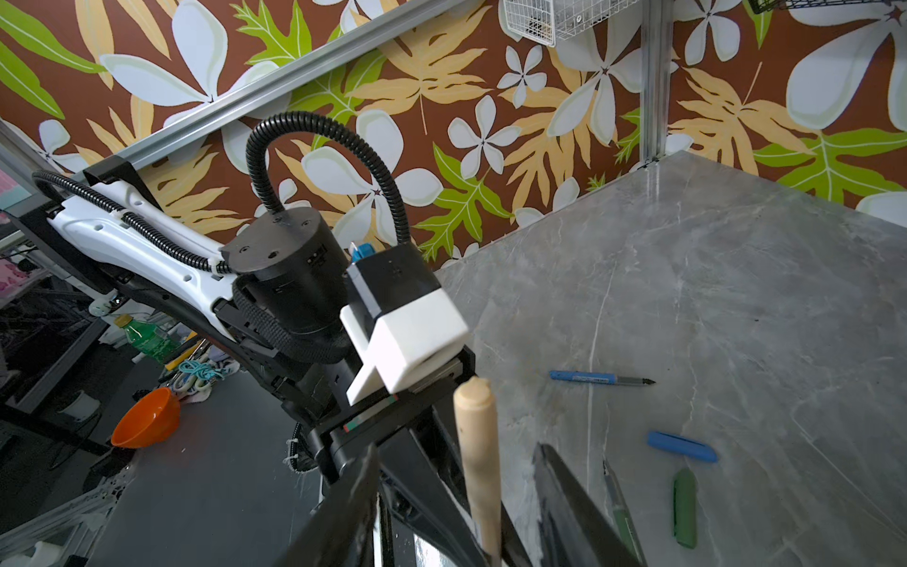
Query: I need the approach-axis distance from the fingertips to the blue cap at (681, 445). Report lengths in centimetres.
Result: 15.6 centimetres.
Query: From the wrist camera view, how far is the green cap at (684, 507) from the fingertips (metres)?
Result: 0.326 metres.
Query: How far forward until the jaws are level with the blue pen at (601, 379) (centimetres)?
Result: 24.4 centimetres.
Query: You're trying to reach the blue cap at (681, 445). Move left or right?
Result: Right.
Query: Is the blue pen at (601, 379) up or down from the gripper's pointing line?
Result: Down.
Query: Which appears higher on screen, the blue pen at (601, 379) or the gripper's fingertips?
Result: The blue pen at (601, 379).
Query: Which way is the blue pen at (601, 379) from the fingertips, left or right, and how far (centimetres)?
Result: 19.1 centimetres right.
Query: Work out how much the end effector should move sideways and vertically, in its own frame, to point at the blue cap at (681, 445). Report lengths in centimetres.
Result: 23.6 centimetres right, then 19.8 centimetres down.
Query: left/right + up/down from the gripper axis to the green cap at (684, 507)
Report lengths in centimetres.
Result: 21.5 centimetres right, then 21.8 centimetres down.
